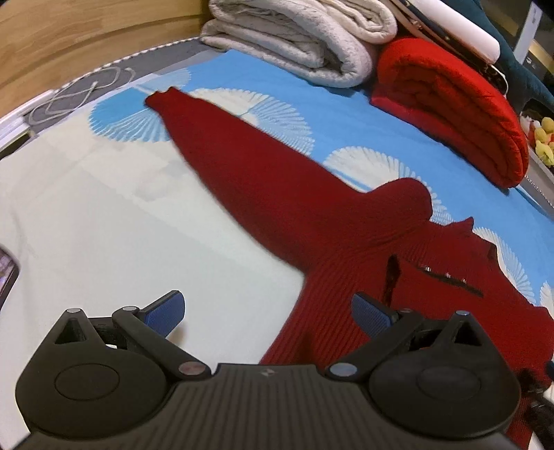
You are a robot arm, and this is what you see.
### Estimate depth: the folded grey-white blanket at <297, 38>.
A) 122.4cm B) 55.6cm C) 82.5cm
B)

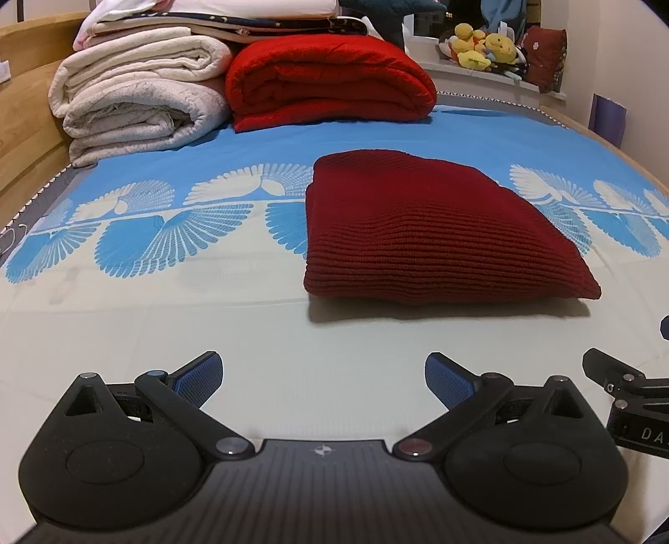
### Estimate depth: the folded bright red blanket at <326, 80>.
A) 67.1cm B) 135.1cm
A)

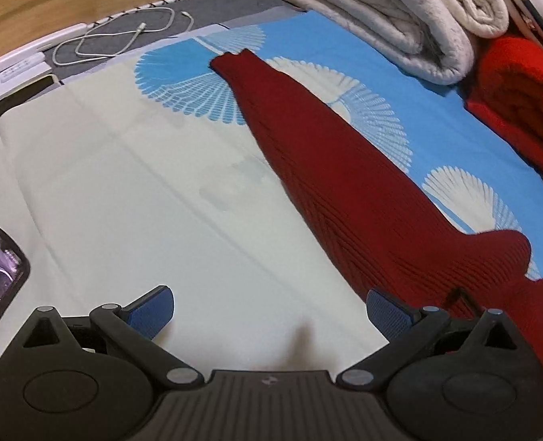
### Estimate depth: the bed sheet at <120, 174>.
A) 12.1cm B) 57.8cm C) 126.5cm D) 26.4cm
D)

